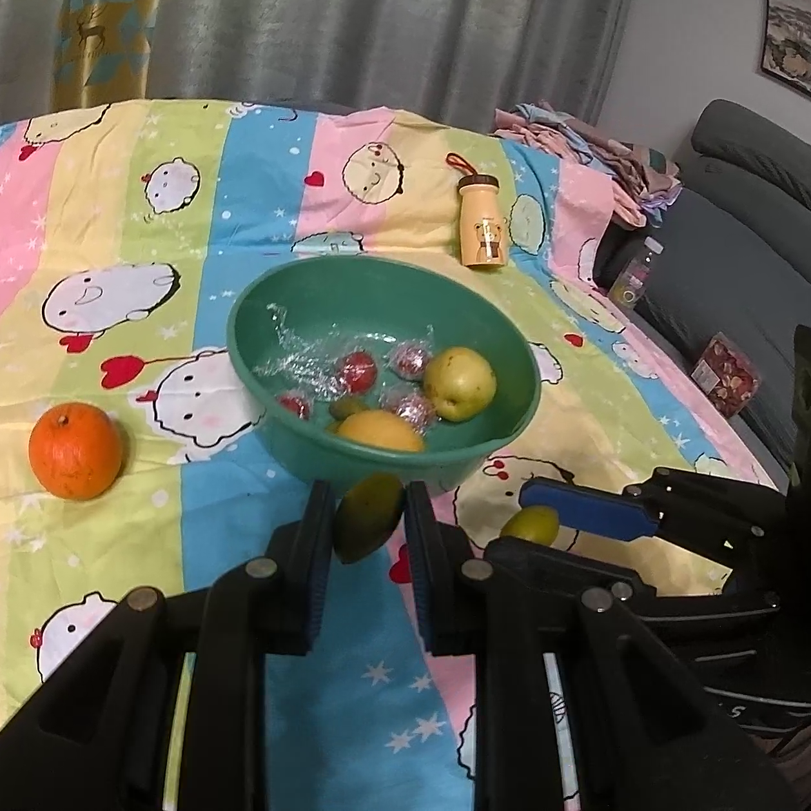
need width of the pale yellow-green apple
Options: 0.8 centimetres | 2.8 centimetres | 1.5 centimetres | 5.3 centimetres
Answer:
5.3 centimetres
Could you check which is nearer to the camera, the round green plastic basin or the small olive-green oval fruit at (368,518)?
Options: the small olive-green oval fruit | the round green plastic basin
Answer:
the small olive-green oval fruit
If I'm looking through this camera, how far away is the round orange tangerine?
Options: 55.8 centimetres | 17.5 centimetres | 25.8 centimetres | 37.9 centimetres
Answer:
17.5 centimetres
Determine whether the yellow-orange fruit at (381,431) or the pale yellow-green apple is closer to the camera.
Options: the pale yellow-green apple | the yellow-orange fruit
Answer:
the yellow-orange fruit
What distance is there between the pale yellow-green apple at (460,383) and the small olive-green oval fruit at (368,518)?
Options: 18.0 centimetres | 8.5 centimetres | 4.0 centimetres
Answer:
18.0 centimetres
